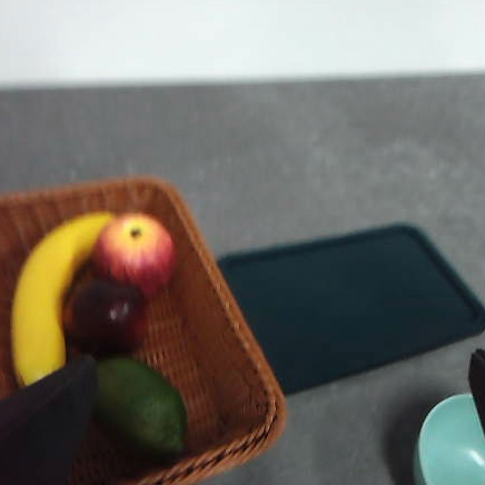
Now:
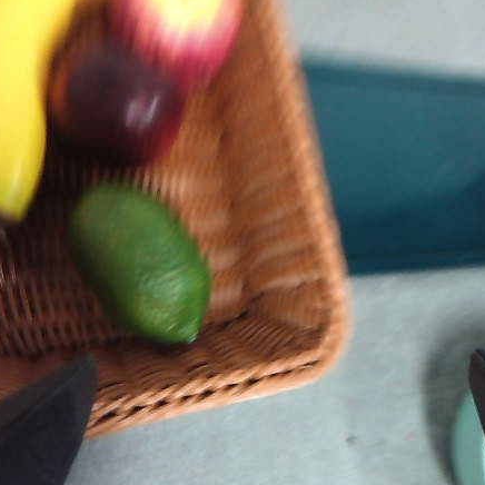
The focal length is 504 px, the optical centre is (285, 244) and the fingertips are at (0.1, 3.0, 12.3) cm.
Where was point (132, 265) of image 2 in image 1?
[124, 399]
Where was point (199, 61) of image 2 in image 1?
[152, 273]
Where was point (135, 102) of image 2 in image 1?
[114, 307]
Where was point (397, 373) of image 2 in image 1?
[360, 453]
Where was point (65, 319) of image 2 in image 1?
[94, 465]
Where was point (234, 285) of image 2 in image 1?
[211, 416]
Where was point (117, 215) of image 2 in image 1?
[111, 371]
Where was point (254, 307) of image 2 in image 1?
[226, 424]
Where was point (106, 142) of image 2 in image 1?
[101, 336]
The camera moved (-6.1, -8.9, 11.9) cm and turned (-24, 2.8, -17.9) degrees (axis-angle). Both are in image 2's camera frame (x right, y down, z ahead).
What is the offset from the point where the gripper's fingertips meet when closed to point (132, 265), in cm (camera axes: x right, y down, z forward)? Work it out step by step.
In image 1: (124, 399)
Lens distortion: small
With the camera's turn undone = (124, 399) rotated by (24, -2.8, 17.9) degrees = (93, 126)
Parallax in y = 126 − 265 = -139 px
Pixels from centre = 126 − 244 = -118 px
Depth = (focal length × move down − pixels from centre × move ahead) ÷ parallax = (504 × (-8.9) − (-118) × 11.9) ÷ (-139) = (-4485.6 − (-1404.2)) ÷ (-139) = -3081.4 ÷ (-139) = 22.2 cm
Right of the camera = (x − centre x) × depth ÷ focal length = (132 − 285) × 22.2 ÷ 504 = -6.7 cm
Down from the camera = (y − centre y) × depth ÷ focal length = (265 − 244) × 22.2 ÷ 504 = 0.9 cm
From the fingertips = (right, down, depth) − fingertips = (-6.7, 0.9, 22.2) − (0.1, 3.0, 12.3) = (-6.8, -2.1, 9.9) cm
Is that point where the fingertips would close? no
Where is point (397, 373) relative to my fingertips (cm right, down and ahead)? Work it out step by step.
In image 1: (360, 453)
Lens distortion: small
With the camera's turn undone = (360, 453) rotated by (24, -2.8, 17.9) degrees = (299, 242)
Parallax in y = 242 − 373 = -131 px
Pixels from centre = 242 − 244 = -2 px
Depth = (focal length × move down − pixels from centre × move ahead) ÷ parallax = (504 × (-8.9) − (-2) × 11.9) ÷ (-131) = (-4485.6 − (-23.8)) ÷ (-131) = -4461.8 ÷ (-131) = 34.1 cm
Right of the camera = (x − centre x) × depth ÷ focal length = (397 − 285) × 34.1 ÷ 504 = 7.6 cm
Down from the camera = (y − centre y) × depth ÷ focal length = (373 − 244) × 34.1 ÷ 504 = 8.7 cm
From the fingertips = (right, down, depth) − fingertips = (7.6, 8.7, 34.1) − (0.1, 3.0, 12.3) = (7.5, 5.7, 21.8) cm
Is that point where the fingertips would close? no
